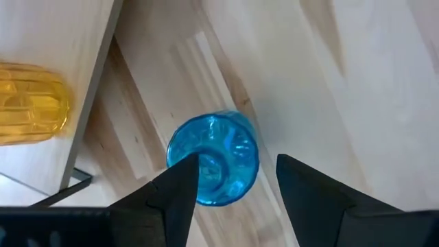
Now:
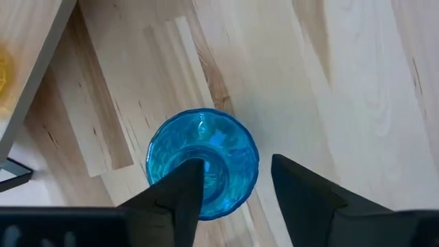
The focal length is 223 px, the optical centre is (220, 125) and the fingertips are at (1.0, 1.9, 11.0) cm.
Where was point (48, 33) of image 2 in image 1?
[95, 63]
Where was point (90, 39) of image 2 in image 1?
[125, 62]
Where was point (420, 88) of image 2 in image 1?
out of view
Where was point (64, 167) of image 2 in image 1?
[115, 171]
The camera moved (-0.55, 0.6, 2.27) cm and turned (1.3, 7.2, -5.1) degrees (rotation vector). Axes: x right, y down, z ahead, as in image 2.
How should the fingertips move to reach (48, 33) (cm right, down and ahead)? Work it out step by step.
Match in image 1: (95, 63)
Lens distortion: small
Corrected for the turn = (95, 63) rotated by (-1.3, -7.2, 5.1) degrees = (63, 51)
Shift in y = 51 − 33 = 18 px
Pixels from centre = 51 − 125 = -74 px
Depth = (focal length × move down − pixels from centre × move ahead) / shift = (223 × 0.6 − (-74) × 2.27) / 18 = (133.8 − (-167.98)) / 18 = 301.78 / 18 = 16.8 cm
Right of the camera ≈ -13.2 cm
Down from the camera ≈ -7.0 cm
Offset = (right, down, depth) − fingertips = (-13.2, -7.0, 16.8) − (1.0, 1.9, 11.0) = (-14.2, -8.9, 5.8) cm
Would the fingertips close on that exact spot? no
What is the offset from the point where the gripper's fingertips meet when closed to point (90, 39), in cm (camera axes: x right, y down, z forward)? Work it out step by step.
Match in image 1: (125, 62)
Lens distortion: small
Corrected for the turn = (125, 62) rotated by (-1.3, -7.2, 5.1) degrees = (97, 54)
Shift in y = 54 − 39 = 15 px
Pixels from centre = 54 − 125 = -71 px
Depth = (focal length × move down − pixels from centre × move ahead) / shift = (223 × 0.6 − (-71) × 2.27) / 15 = (133.8 − (-161.17)) / 15 = 294.97 / 15 = 19.7 cm
Right of the camera ≈ -11.7 cm
Down from the camera ≈ -7.7 cm
Offset = (right, down, depth) − fingertips = (-11.7, -7.7, 19.7) − (1.0, 1.9, 11.0) = (-12.7, -9.6, 8.7) cm
Would the fingertips close on that exact spot? no
